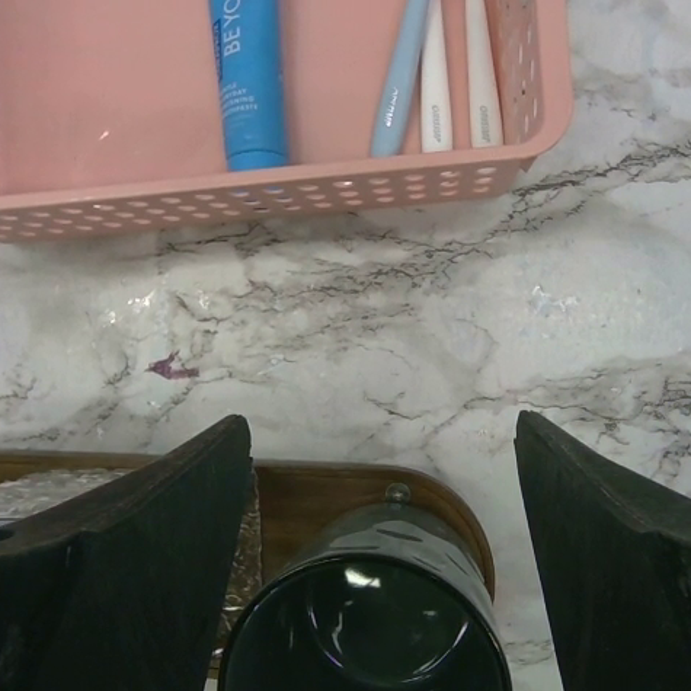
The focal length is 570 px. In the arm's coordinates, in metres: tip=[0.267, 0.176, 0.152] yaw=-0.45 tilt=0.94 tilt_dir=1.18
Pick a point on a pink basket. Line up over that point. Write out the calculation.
Pink basket: at (77, 127)
Where the gripper would land: (418, 410)
Error right in the picture ≈ -0.177 m
Error up in the picture ≈ 0.151 m
Picture right, in the arm's axes = (cos(yaw), sin(yaw)) = (cos(-0.45), sin(-0.45)) = (0.900, -0.435)
Picture up, in the arm's axes = (-sin(yaw), cos(yaw)) = (0.435, 0.900)
Move = error right × picture right + error up × picture up = -0.177 × (0.900, -0.435) + 0.151 × (0.435, 0.900) = (-0.094, 0.213) m
Goal = tip + move = (0.267, 0.176) + (-0.094, 0.213) = (0.173, 0.389) m
Distance to move = √((-0.094)² + 0.213²) = 0.233 m
Lined up to begin with (within 0.02 m)? 0.233 ≥ 0.02, so no
